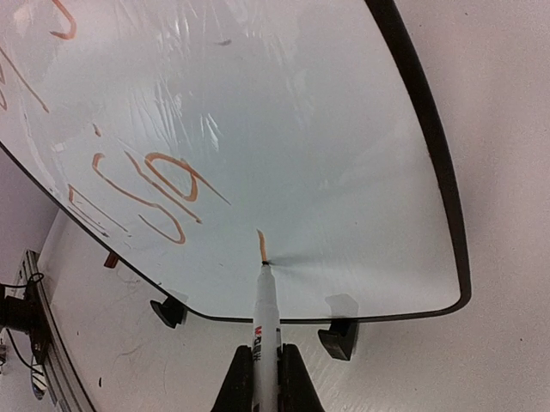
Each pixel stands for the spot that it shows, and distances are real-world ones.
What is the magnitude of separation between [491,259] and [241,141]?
0.561 feet

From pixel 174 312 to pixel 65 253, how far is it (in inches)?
13.90

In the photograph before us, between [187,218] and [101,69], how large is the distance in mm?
75

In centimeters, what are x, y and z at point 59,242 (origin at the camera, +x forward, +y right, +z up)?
(48.9, -41.8, -7.1)

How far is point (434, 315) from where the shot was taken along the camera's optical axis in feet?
0.467

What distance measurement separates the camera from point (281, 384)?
0.236 ft

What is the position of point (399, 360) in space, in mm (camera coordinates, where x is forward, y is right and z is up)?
(157, 82, -97)

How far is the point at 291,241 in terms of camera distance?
12.3cm

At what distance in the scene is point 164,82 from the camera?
81 millimetres

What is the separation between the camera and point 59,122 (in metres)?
0.107

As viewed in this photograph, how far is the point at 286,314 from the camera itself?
0.188 m

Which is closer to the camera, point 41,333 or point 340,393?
point 340,393

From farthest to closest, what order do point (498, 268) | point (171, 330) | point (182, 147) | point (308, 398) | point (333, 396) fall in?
1. point (171, 330)
2. point (333, 396)
3. point (498, 268)
4. point (182, 147)
5. point (308, 398)

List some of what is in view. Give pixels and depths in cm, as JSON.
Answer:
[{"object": "white marker", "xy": [264, 313], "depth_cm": 10.5}, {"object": "short fresh stroke", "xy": [261, 245], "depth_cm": 13.2}]

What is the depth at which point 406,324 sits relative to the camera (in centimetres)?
16.5

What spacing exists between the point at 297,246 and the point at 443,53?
24.5cm

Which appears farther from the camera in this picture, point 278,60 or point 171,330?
point 171,330

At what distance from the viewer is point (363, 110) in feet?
0.234
